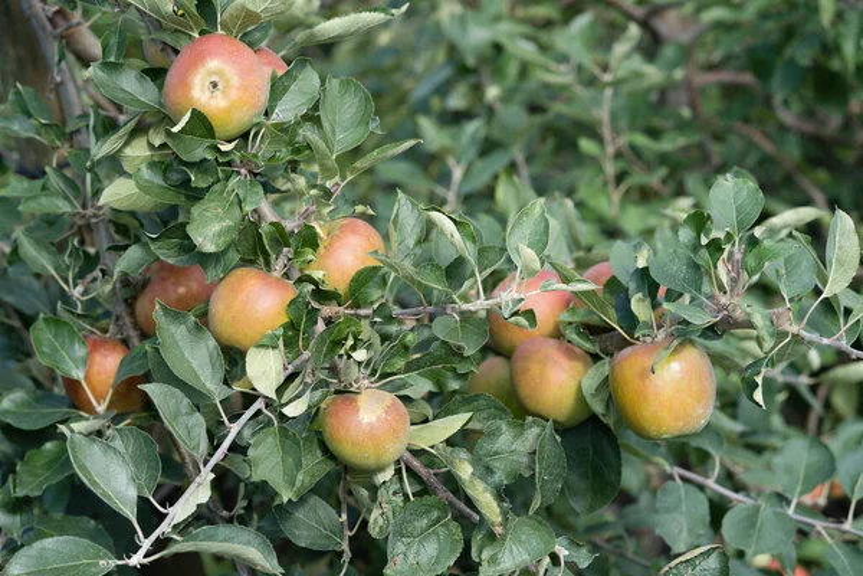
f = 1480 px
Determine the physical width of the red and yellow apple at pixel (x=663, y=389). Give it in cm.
about 7.0 centimetres
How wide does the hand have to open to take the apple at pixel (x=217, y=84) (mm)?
about 69 millimetres
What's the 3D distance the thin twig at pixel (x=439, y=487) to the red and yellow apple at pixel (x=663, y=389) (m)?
about 0.173 metres
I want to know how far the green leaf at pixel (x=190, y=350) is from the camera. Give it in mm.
about 1003 millimetres
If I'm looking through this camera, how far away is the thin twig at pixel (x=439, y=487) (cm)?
about 103.9 centimetres
